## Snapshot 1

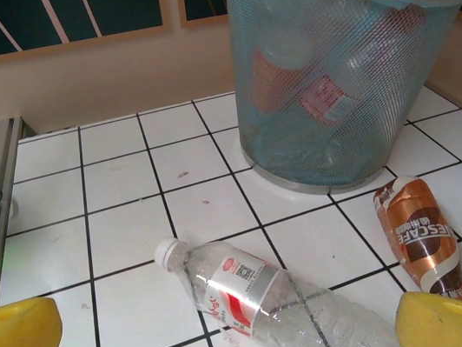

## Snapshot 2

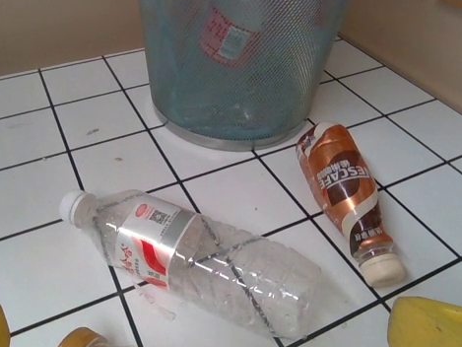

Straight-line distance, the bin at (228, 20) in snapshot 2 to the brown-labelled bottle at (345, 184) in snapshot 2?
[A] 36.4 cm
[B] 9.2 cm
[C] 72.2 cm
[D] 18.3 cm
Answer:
[D]
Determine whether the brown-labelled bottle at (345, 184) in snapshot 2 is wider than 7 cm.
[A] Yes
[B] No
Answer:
[B]
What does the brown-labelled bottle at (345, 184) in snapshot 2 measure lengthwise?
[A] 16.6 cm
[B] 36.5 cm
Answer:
[A]
